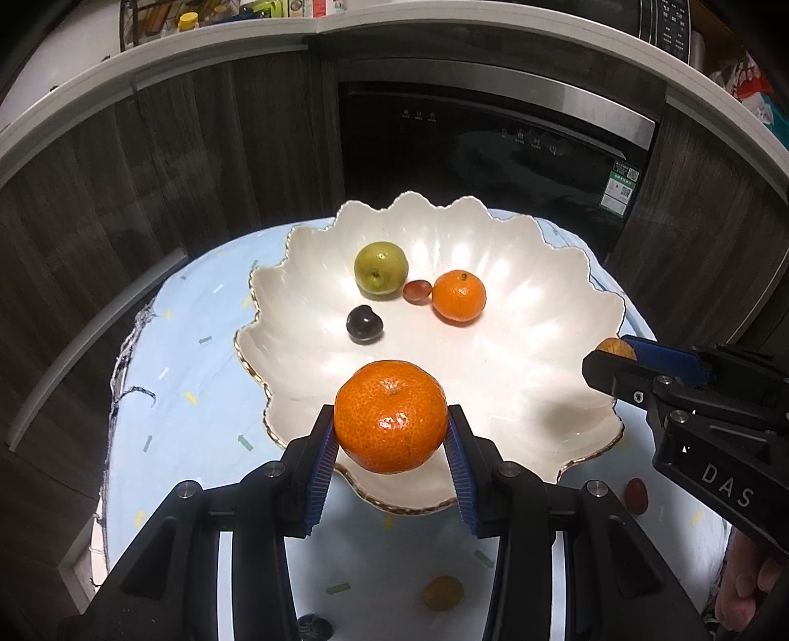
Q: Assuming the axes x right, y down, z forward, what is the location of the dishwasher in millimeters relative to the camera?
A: [170, -310, 409]
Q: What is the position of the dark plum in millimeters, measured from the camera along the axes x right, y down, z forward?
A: [-20, -10, 230]
